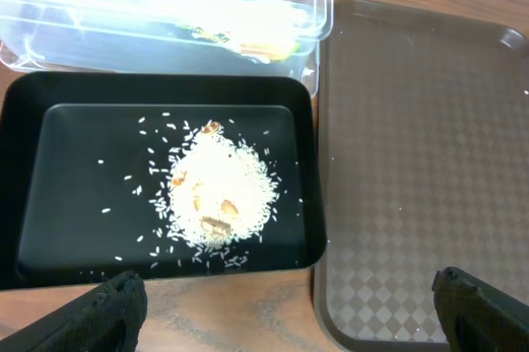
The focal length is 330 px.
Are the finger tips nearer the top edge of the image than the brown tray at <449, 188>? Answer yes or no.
no
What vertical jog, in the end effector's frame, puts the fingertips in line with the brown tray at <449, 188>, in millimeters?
105 down
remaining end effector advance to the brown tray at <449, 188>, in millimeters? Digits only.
246
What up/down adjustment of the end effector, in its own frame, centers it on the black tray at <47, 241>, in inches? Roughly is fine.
4 down
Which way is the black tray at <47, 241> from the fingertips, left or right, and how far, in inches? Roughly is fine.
8 to the left
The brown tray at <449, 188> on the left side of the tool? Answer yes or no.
no
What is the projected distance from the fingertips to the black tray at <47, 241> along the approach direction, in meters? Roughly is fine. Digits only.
0.15
